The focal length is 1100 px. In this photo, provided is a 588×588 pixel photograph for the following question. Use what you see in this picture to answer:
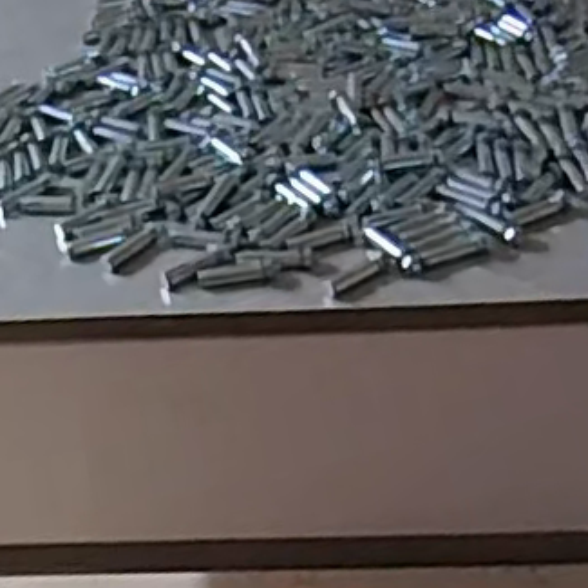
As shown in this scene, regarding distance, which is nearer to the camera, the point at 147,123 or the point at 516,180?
the point at 516,180

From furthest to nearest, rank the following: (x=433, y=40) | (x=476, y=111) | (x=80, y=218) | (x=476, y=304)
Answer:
(x=433, y=40) > (x=476, y=111) > (x=80, y=218) > (x=476, y=304)

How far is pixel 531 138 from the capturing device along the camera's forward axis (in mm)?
865

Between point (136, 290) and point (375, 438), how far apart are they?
0.369 meters

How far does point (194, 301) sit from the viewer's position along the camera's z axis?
29.30 inches

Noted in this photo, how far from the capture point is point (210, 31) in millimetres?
1039

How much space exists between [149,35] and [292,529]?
481 mm

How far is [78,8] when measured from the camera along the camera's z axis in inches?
44.42

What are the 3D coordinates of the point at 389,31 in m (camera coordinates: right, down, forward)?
(0.090, -0.244, 1.014)

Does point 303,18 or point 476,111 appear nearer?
point 476,111

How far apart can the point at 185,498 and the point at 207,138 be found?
332 mm

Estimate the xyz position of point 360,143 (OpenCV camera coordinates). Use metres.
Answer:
(0.053, -0.119, 0.868)

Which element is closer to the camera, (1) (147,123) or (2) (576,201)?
(2) (576,201)

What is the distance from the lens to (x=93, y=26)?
106.3 cm

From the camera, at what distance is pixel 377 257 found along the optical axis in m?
0.759

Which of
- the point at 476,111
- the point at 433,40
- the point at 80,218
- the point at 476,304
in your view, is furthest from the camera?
the point at 433,40

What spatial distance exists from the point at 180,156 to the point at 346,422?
0.315 metres

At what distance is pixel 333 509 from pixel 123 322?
0.380m

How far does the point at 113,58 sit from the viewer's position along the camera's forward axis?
1008 millimetres

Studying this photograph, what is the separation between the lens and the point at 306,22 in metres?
1.041

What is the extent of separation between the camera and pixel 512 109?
901 mm

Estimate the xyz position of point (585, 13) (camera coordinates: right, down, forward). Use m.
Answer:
(0.275, -0.265, 1.034)

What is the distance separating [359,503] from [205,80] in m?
0.412
